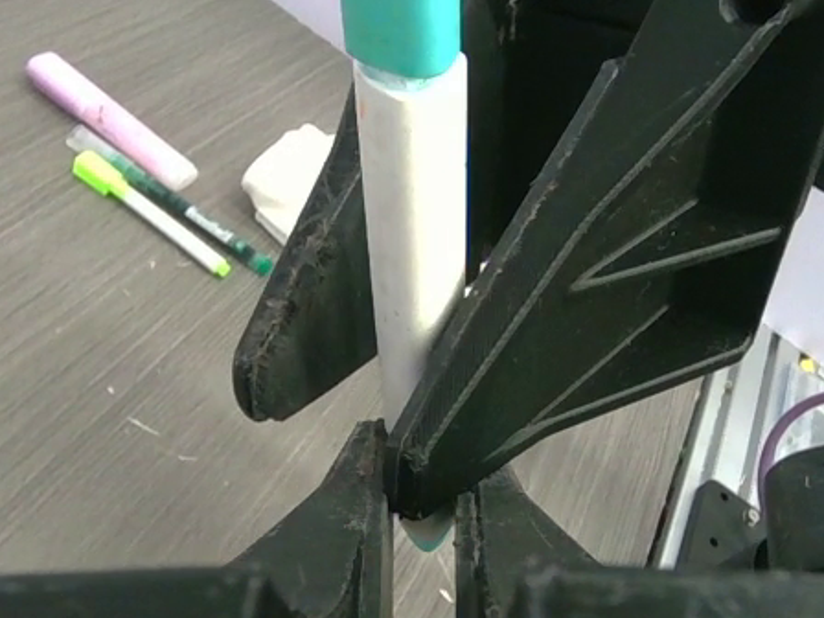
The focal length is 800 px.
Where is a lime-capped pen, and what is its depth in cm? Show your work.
Pixel: (94, 171)
Edge pixels: (75, 156), (228, 271)
Size in the image = √((228 - 75)² + (271 - 156)²) = 191 px
True size ≈ 10.8 cm
Distance from the camera = focal length × true size / size in the image = 800 × 10.8 / 191 = 45.2 cm
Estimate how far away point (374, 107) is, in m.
0.08
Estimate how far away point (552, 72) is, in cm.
14.2
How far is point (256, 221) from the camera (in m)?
0.49
